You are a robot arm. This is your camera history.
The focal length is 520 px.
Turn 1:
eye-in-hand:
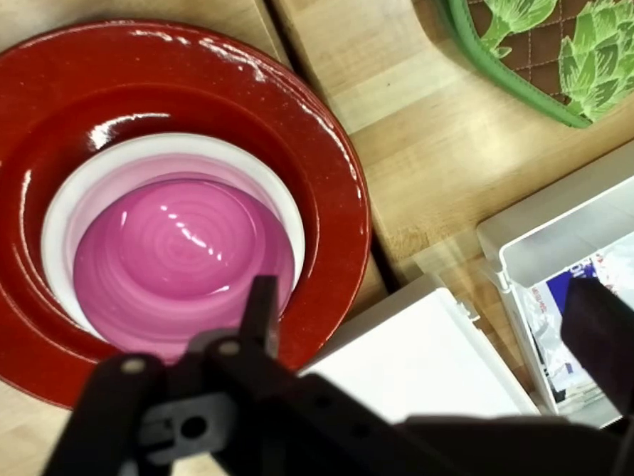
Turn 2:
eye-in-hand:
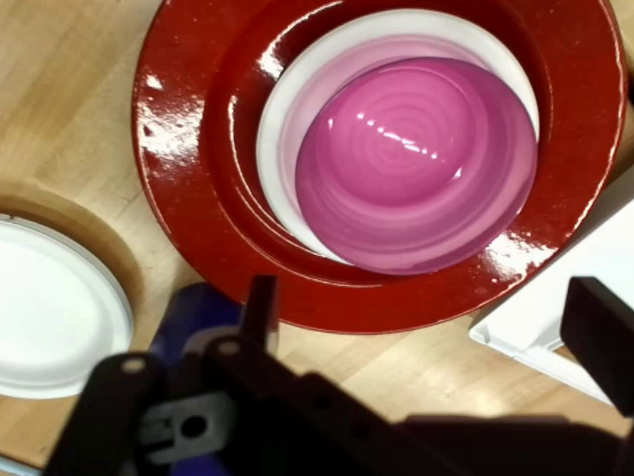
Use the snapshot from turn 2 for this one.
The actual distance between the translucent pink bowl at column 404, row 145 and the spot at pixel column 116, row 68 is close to 16.0cm.
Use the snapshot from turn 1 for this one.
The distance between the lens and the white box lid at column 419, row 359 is 40.7cm.
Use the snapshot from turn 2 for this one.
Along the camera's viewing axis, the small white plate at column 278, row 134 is 27.6cm out.
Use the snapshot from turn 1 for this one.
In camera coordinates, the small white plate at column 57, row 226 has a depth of 29.3cm.
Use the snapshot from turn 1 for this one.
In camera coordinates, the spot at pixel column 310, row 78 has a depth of 30.9cm.
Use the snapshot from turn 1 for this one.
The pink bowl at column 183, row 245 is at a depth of 32.9cm.
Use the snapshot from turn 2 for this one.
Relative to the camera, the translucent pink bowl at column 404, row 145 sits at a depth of 29.5cm.
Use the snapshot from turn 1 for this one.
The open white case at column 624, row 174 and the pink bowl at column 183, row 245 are 29.1cm apart.
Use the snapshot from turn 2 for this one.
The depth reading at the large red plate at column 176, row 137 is 27.8cm.
